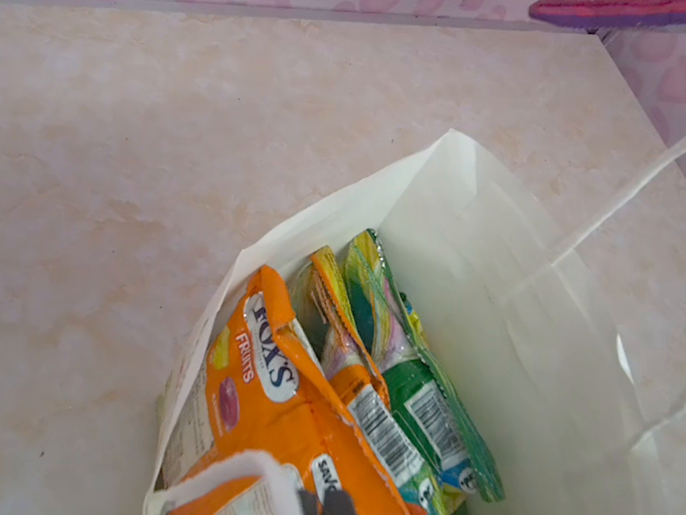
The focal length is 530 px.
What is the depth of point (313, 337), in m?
0.24
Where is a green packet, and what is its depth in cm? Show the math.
Location: (433, 416)
Edge pixels: (346, 252), (472, 491)
Apparent span = sqrt((472 - 346)^2 + (491 - 252)^2) = 270 px
Physical span: about 12.0 cm
Depth = focal length * physical span / apparent span = 530 * 12.0 / 270 = 23.6 cm
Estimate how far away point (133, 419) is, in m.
0.38
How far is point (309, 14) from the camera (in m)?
0.65
